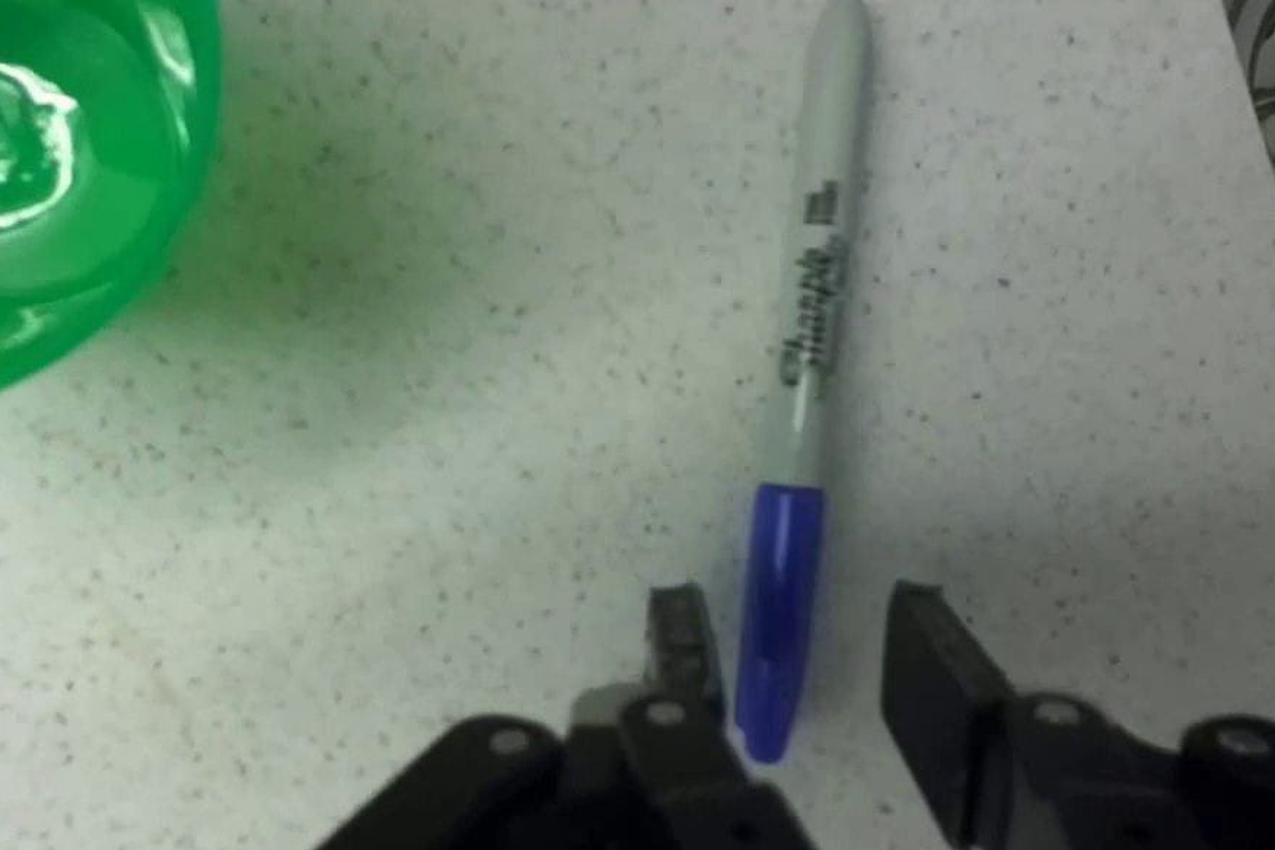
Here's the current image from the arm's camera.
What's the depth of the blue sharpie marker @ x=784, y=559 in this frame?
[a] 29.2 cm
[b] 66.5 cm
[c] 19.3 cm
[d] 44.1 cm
[c]
